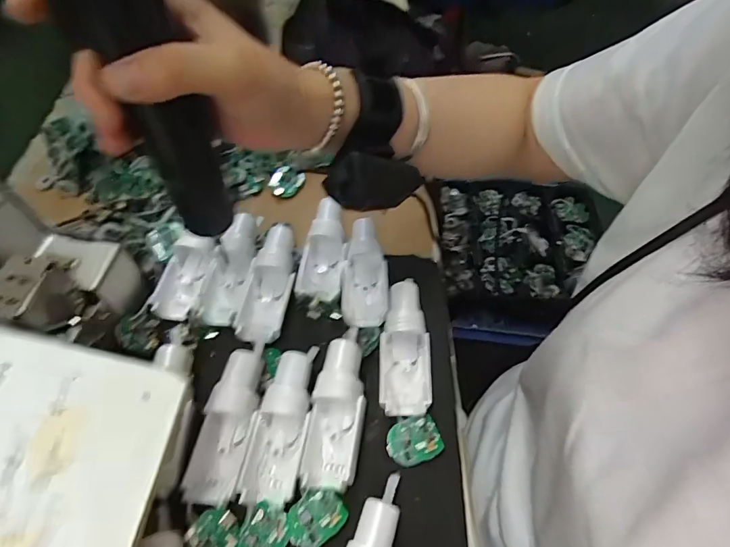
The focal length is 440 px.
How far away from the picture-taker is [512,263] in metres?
0.78

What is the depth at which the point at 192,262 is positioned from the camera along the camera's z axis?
1.207ft

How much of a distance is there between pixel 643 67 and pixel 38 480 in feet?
1.24

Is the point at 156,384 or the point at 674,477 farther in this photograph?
the point at 156,384

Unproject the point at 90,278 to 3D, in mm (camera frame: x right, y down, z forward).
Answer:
(-186, 3, 298)

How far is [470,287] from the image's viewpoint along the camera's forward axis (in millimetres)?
762

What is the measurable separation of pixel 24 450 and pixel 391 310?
221 millimetres

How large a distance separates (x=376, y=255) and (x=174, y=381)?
0.18 m

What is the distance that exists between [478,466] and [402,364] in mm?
130

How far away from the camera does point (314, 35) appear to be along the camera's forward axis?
530 millimetres

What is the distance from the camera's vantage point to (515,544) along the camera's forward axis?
31.3 centimetres

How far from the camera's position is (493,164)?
0.35 metres

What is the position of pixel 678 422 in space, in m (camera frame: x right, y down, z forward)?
(0.133, 0.063, 0.187)

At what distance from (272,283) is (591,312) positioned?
231mm

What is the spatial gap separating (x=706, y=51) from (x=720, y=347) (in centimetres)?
14.6

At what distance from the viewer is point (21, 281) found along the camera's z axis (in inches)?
10.59

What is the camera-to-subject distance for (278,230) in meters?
0.36

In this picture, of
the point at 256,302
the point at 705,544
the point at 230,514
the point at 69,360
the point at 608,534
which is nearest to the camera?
the point at 705,544

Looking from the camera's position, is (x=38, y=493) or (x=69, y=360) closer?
(x=38, y=493)

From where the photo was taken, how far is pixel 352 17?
50.7 cm

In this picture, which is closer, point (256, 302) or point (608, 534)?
point (608, 534)

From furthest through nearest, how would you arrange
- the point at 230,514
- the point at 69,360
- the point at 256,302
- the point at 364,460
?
the point at 256,302, the point at 364,460, the point at 230,514, the point at 69,360

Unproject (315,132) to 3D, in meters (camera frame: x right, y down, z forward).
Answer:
(-0.029, -0.082, 0.258)
